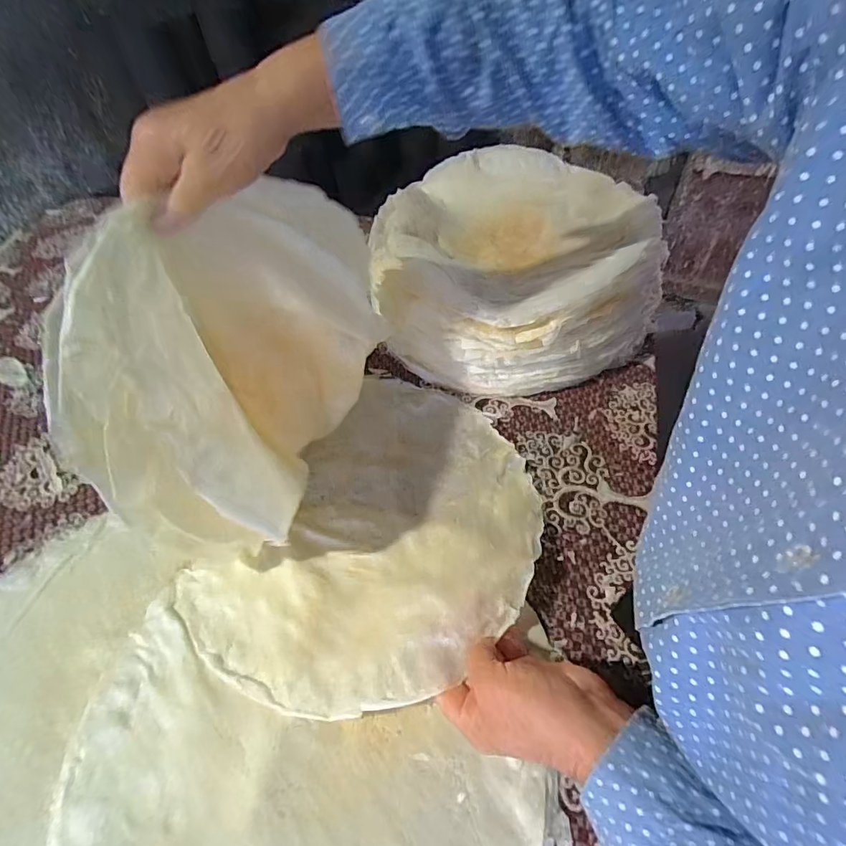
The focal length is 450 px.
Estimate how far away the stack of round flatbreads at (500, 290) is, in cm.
57.8
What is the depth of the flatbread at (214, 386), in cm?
36.5
